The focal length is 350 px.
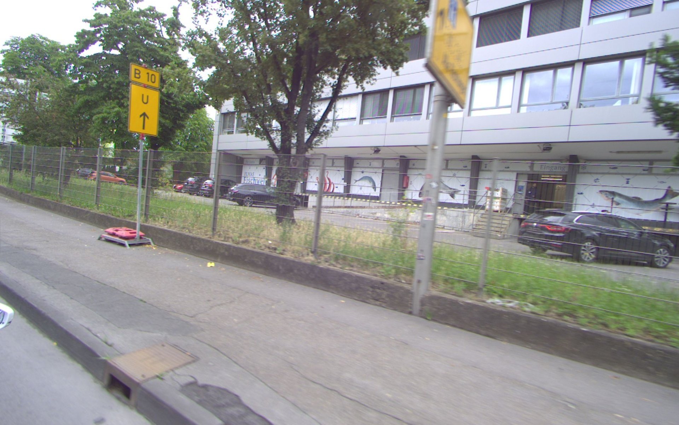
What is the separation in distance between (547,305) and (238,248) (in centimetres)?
467

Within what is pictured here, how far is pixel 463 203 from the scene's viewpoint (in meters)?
18.3

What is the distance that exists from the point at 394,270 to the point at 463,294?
0.98 metres

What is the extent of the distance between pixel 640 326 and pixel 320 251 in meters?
4.08

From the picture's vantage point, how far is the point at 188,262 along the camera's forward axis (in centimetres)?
624

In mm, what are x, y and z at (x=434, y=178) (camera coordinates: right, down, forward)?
(1135, -511, 4233)

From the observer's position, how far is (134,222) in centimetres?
796

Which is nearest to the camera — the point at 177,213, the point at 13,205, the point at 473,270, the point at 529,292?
the point at 529,292

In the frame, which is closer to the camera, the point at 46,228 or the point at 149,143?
the point at 46,228

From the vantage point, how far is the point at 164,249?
284 inches

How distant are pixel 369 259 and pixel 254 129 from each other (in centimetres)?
512

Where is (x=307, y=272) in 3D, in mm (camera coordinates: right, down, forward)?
(-510, 741, 5280)

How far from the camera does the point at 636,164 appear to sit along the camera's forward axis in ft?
53.6

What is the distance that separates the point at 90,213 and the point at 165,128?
629 cm

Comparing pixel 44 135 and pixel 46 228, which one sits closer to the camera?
pixel 46 228

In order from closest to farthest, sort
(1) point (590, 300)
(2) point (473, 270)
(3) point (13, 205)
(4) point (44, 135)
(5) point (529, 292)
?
1. (1) point (590, 300)
2. (5) point (529, 292)
3. (2) point (473, 270)
4. (3) point (13, 205)
5. (4) point (44, 135)

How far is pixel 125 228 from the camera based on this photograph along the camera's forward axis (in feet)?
24.9

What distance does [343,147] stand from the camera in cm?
2404

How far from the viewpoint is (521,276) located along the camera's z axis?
15.8 feet

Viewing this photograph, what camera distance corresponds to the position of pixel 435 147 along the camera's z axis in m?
4.26

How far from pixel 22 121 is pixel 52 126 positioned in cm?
92

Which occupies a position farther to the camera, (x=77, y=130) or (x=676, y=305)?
(x=77, y=130)

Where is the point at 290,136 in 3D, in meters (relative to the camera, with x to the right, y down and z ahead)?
(-1.21, -1.95, 8.28)
